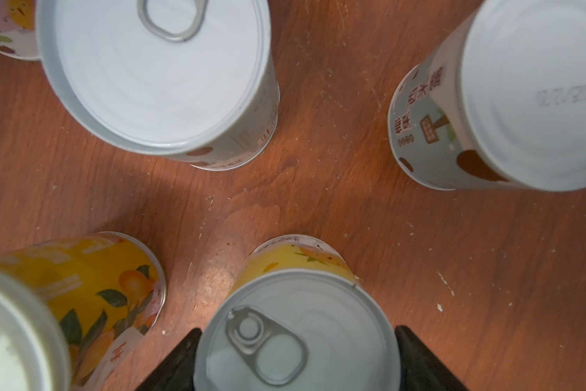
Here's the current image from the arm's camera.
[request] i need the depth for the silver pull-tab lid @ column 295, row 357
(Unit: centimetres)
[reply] 8.5 cm.
